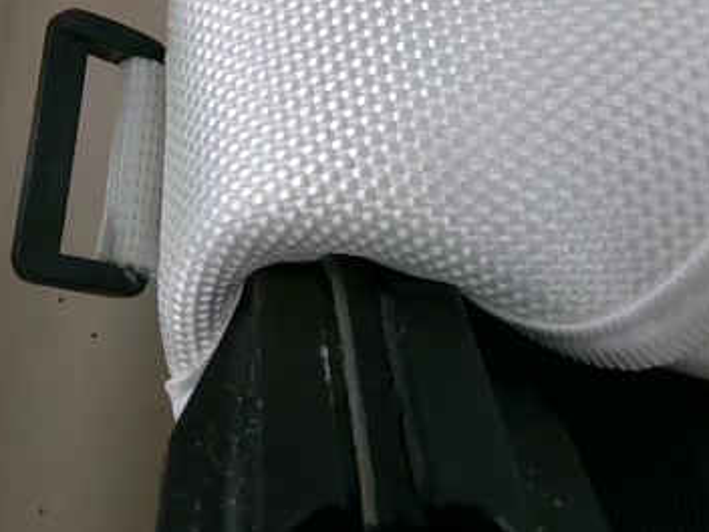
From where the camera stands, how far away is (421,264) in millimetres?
70

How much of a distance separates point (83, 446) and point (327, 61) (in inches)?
4.12

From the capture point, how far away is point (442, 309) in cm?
6.9

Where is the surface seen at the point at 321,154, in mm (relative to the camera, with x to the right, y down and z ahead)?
(-3, -10, 70)

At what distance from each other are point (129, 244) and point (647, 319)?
0.206ft

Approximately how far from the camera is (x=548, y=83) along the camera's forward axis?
0.070 metres

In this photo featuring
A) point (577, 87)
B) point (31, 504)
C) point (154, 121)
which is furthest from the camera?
point (31, 504)

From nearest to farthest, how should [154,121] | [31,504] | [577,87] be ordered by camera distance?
1. [577,87]
2. [154,121]
3. [31,504]

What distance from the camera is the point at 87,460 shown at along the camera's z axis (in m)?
0.147

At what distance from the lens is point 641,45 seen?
0.069 metres

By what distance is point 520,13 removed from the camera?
70 mm

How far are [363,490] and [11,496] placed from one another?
0.379 ft

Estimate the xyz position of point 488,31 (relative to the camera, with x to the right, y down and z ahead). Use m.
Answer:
(0.012, -0.021, 0.071)

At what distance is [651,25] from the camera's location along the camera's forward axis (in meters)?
0.070

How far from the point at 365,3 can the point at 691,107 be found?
30 mm

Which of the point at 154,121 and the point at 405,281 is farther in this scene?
the point at 154,121

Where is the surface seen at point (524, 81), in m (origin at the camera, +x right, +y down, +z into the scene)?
(0.015, -0.016, 0.070)

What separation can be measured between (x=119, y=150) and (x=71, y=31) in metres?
0.019

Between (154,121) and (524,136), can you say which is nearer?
(524,136)

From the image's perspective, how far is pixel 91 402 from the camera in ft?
0.497

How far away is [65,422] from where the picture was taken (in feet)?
0.498
